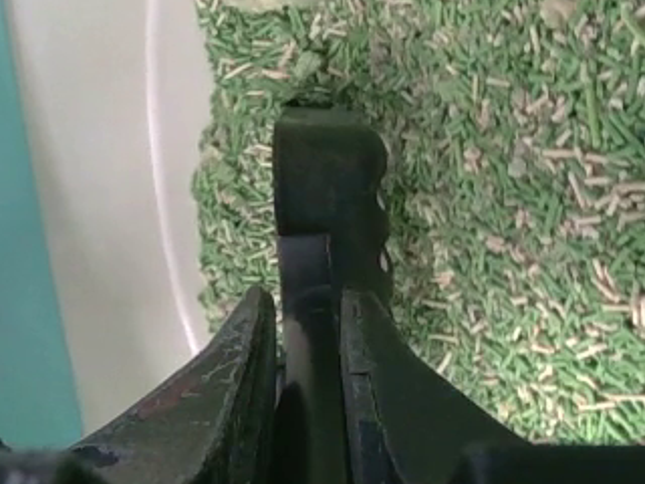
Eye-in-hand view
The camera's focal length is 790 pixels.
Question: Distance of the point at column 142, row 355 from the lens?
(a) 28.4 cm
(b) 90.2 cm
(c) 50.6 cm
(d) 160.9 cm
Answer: (a) 28.4 cm

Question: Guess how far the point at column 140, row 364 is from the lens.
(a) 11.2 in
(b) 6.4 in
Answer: (a) 11.2 in

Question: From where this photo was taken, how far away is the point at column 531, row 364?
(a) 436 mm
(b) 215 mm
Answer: (b) 215 mm

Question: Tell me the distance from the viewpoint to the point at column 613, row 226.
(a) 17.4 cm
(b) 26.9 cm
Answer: (a) 17.4 cm

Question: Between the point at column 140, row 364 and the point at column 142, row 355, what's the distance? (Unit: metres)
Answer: 0.003 m

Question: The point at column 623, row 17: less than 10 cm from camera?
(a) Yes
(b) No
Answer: (b) No

